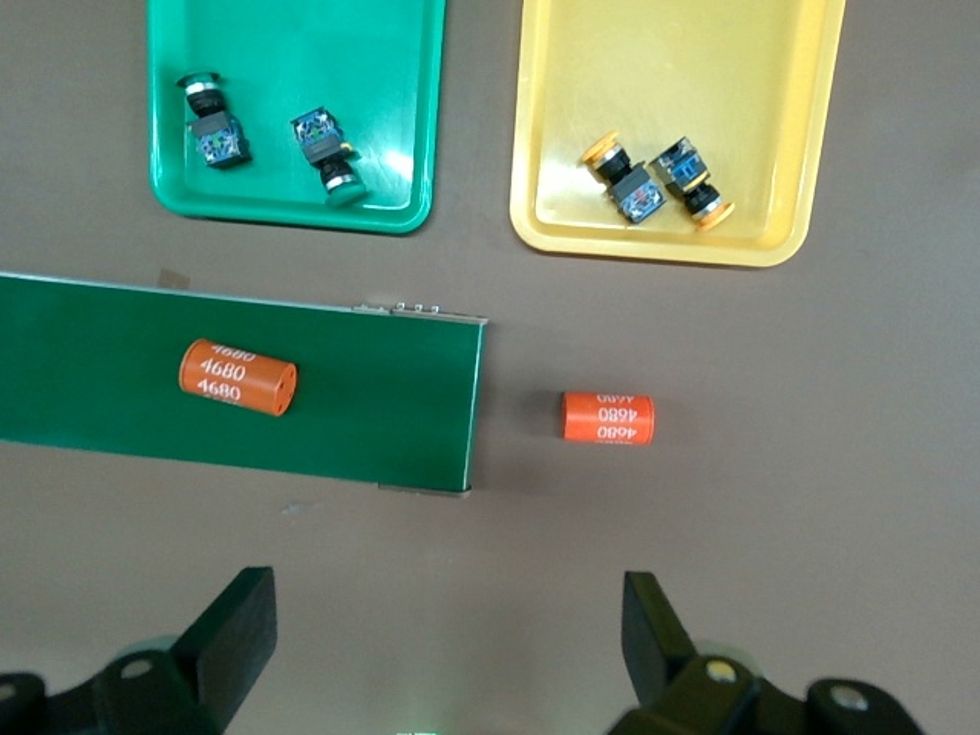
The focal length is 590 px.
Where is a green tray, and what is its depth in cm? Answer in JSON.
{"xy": [383, 92], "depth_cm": 53.2}
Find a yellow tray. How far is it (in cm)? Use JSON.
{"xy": [689, 62], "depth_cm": 52.2}
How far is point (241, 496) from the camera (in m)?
0.607
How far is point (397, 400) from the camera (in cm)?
51.3
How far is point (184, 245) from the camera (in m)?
0.562
